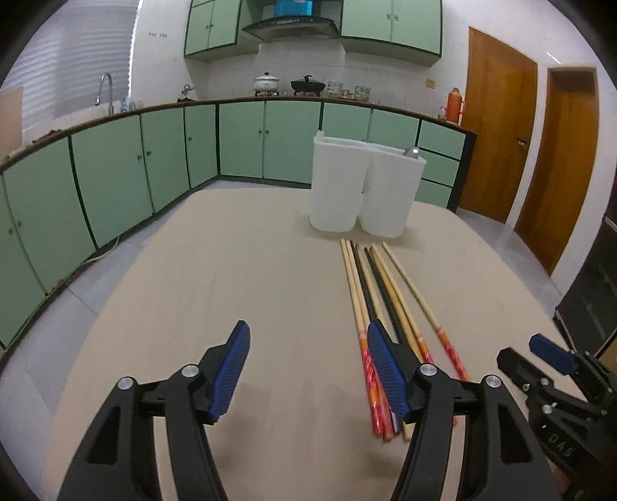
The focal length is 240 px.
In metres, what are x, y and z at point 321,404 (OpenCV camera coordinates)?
(0.008, 0.096, 0.140)

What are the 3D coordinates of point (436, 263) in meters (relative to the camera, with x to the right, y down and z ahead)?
(0.174, 0.001, 0.290)

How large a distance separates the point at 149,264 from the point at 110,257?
3.990 feet

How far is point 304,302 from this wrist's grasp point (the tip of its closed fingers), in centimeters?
8.8

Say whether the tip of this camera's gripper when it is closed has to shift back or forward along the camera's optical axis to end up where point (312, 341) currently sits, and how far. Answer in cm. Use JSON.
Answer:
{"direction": "forward", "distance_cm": 5.3}

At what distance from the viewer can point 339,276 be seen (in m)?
0.25

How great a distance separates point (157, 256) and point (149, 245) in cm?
3.4

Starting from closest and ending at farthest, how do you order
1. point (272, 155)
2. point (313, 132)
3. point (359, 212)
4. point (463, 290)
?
point (463, 290), point (359, 212), point (313, 132), point (272, 155)

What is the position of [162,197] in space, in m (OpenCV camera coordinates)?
(-1.014, -0.446, 1.366)

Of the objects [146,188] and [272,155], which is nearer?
[146,188]

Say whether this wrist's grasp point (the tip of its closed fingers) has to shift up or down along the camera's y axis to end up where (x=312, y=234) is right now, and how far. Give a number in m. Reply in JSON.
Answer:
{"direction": "up", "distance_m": 0.072}

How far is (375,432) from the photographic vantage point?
122mm

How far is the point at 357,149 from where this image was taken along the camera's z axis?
252mm

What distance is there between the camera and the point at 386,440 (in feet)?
0.39

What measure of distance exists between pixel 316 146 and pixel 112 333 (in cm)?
30.2

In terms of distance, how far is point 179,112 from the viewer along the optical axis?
1.26 metres

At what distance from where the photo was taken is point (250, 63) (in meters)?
1.75

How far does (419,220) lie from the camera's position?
0.40m

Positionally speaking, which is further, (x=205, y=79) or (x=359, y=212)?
(x=205, y=79)

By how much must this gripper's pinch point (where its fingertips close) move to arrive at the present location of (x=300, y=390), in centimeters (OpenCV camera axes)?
(-0.6, 5.5, 1.8)

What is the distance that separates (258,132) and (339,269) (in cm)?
186.6

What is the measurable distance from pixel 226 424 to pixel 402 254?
0.910 ft

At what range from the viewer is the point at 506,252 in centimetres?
144.3

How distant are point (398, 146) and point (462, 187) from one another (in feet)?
1.99

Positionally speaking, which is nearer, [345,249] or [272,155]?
[345,249]

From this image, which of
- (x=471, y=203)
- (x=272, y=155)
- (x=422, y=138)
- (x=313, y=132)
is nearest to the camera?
(x=422, y=138)

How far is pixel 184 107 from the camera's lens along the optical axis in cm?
127.6
